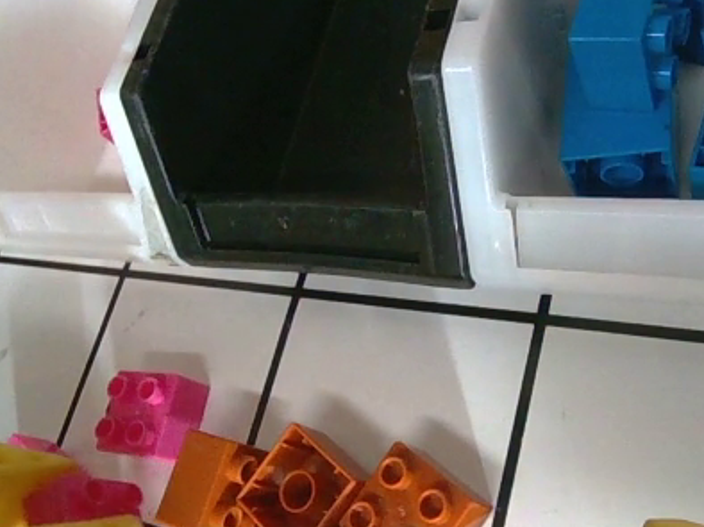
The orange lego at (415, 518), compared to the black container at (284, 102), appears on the right side in the image.
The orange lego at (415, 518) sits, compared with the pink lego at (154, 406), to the right in the photo.
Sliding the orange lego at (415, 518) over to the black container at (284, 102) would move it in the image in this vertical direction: up.
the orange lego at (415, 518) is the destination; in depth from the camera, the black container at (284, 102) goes closer
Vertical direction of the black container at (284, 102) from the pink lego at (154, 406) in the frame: up
